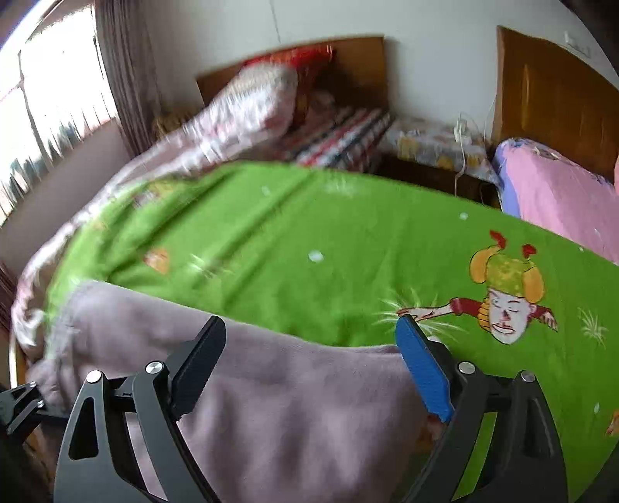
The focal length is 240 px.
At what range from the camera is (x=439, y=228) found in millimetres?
242

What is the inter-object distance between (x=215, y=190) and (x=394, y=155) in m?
0.814

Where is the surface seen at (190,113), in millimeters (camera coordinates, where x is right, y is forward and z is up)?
(-1001, 1516, 1170)

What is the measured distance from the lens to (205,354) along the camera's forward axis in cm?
8.5

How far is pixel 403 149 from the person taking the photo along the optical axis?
889mm

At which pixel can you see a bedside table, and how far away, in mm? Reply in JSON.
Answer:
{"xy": [438, 151], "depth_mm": 820}

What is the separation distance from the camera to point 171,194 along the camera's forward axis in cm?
39.4

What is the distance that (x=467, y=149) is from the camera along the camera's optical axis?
780 mm

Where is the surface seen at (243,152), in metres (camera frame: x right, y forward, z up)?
(-0.248, 0.781, 0.373)

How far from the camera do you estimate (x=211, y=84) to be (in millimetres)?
1405

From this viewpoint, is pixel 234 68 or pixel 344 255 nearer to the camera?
pixel 344 255

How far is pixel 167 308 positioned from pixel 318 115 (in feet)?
4.030

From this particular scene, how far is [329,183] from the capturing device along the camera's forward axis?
33.0cm

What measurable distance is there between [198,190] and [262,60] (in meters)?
1.240

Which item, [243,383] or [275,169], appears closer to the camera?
[243,383]

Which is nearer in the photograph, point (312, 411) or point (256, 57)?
point (312, 411)

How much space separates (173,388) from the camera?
0.060 m

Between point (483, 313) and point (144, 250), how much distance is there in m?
0.427

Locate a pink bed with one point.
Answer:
(556, 193)
